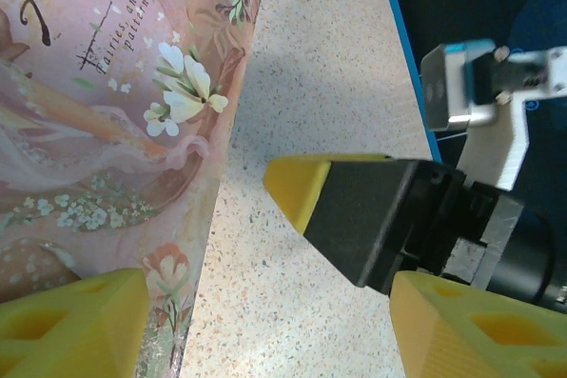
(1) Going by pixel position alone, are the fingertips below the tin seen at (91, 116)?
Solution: yes
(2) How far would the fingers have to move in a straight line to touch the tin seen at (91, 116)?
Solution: 6.9 cm
